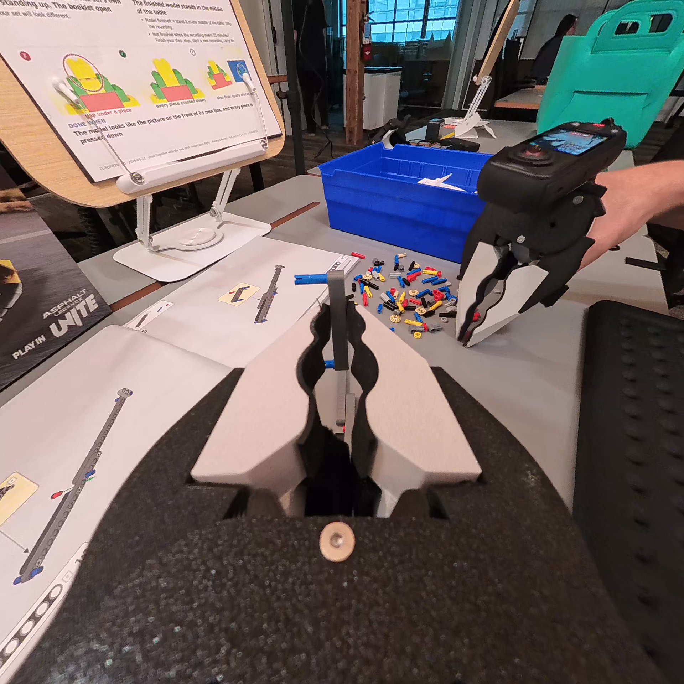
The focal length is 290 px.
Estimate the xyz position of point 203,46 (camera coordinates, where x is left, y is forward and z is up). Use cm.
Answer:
(17.6, 36.4, 37.5)

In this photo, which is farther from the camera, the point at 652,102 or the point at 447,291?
the point at 652,102

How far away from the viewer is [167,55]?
0.336 meters

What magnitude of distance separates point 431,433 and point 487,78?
5.609 feet

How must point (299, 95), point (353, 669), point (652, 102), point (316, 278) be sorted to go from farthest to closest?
point (652, 102) > point (299, 95) > point (316, 278) > point (353, 669)

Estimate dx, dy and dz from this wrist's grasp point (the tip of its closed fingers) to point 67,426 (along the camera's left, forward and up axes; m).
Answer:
(0.233, 0.091, -0.086)

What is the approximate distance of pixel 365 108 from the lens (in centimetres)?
442.7

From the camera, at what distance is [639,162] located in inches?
108.56

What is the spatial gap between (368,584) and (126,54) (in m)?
0.495

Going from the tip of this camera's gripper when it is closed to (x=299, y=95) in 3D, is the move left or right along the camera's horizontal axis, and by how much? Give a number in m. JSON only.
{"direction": "left", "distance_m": 0.101}

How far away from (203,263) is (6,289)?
214 millimetres

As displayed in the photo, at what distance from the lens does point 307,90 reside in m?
4.424

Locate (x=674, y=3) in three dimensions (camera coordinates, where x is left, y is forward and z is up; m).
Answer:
(-0.836, 0.721, 0.850)

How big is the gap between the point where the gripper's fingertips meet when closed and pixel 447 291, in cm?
26.8

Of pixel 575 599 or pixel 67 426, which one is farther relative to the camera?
pixel 67 426

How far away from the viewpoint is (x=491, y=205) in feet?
0.841

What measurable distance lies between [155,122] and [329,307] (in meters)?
0.370

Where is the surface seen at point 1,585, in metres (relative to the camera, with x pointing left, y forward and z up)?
(0.205, 0.173, -0.147)

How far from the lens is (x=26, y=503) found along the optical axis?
20.4 centimetres

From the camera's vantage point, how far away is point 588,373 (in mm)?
269

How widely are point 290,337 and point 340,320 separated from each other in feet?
0.128

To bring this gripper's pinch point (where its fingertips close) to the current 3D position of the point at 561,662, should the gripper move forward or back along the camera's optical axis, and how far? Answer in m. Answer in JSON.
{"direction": "back", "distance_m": 0.115}

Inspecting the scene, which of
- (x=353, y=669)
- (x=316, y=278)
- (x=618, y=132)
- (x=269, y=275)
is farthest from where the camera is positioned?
(x=269, y=275)

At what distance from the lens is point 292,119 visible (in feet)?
2.313

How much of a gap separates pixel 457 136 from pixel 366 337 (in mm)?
1381

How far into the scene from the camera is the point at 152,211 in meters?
2.070
